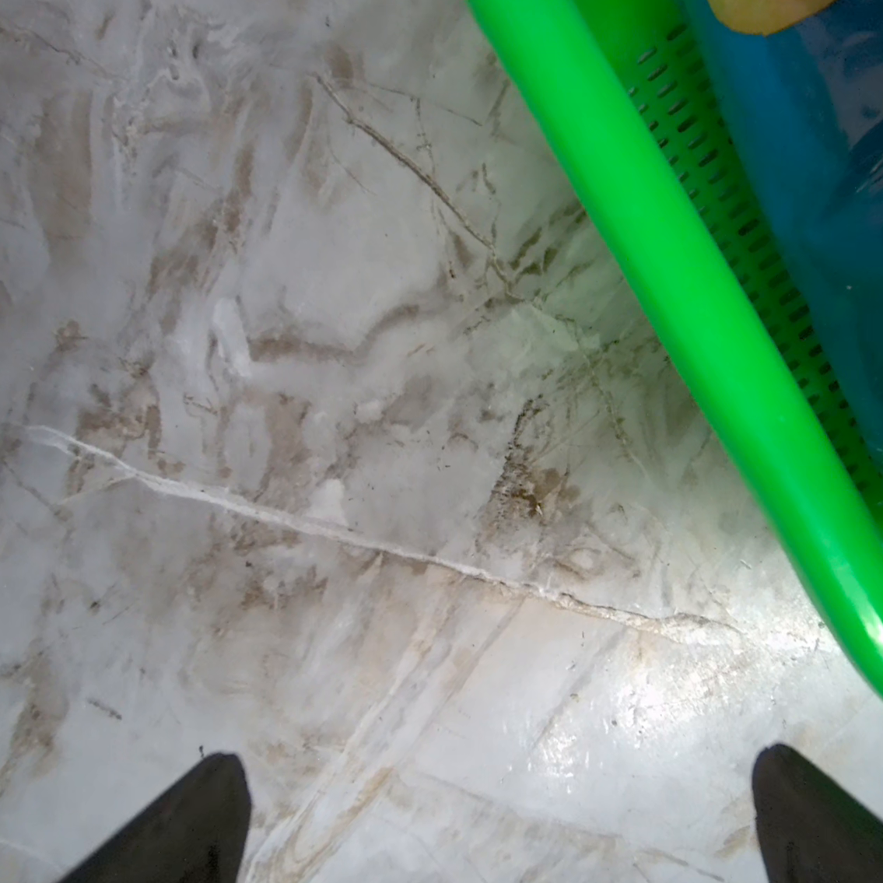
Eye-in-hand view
Prompt: What is the distance that the fingertips are from the blue chip bag at [815, 82]?
(a) 76 mm (b) 37 mm (c) 18 mm (d) 154 mm
Response: (d)

Prompt: What is the distance that the fingertips are from the basket at [597, 56]?
(a) 74 mm (b) 44 mm (c) 124 mm (d) 209 mm
Response: (c)

